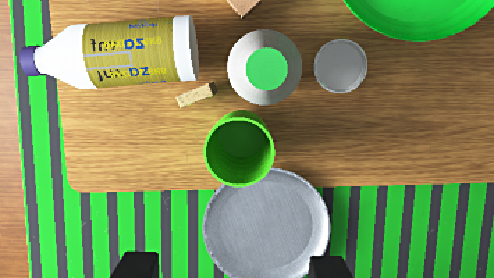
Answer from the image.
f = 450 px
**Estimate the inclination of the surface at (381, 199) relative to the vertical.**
90°.

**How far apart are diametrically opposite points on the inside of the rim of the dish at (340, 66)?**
5.3 cm.

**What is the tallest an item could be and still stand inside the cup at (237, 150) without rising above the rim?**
9.6 cm.

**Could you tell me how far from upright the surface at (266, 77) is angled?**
90°.

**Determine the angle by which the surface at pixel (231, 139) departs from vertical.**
90°.

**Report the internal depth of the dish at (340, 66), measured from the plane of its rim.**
0.6 cm.

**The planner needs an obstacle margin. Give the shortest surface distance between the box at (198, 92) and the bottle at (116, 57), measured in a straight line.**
0.7 cm.

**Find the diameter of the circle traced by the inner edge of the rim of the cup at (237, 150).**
5.9 cm.

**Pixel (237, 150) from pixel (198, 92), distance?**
9.3 cm.

